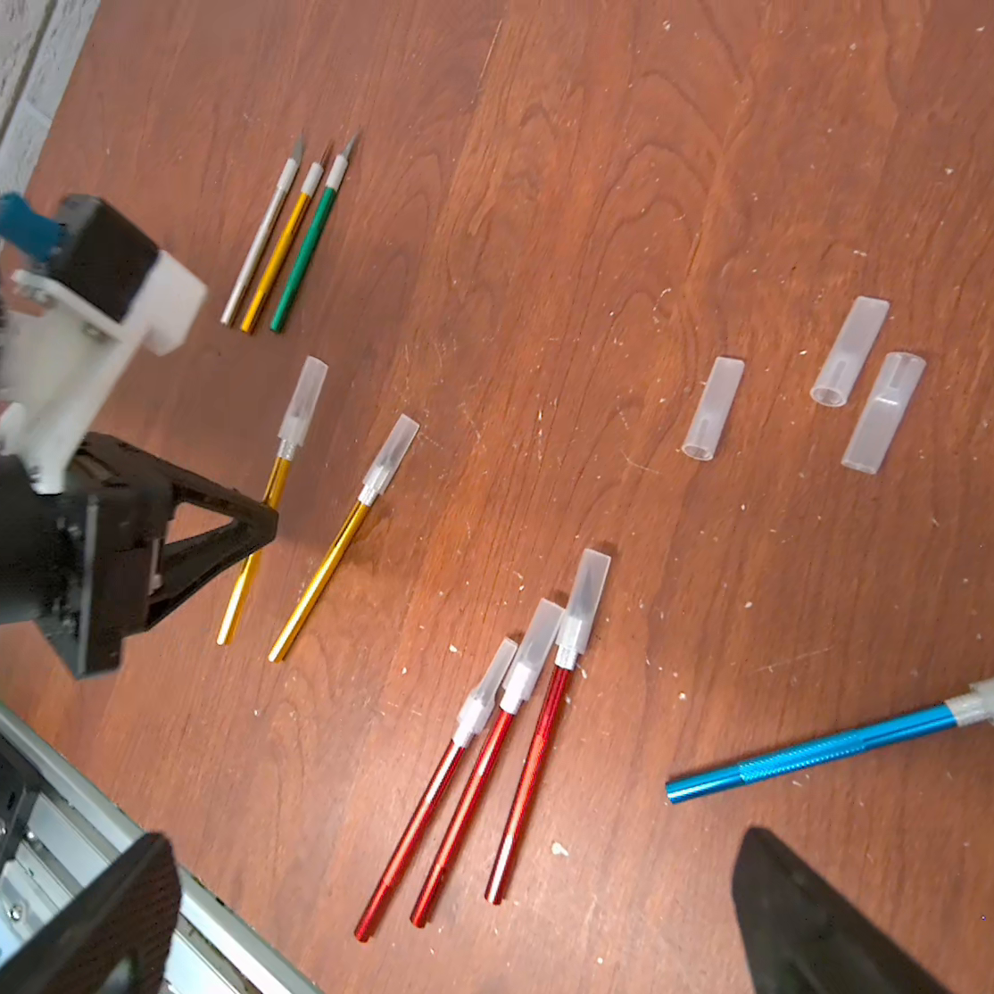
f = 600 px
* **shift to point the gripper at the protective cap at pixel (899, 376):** right 16 centimetres and up 4 centimetres
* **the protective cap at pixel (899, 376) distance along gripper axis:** 15 centimetres
